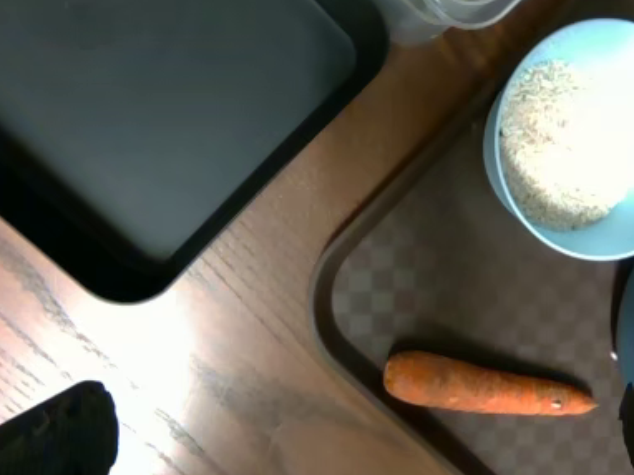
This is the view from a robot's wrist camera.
Would the carrot get closer to the centre if the camera's view shifted right?
yes

Would turning the camera left reduce the error in centring the carrot?
no

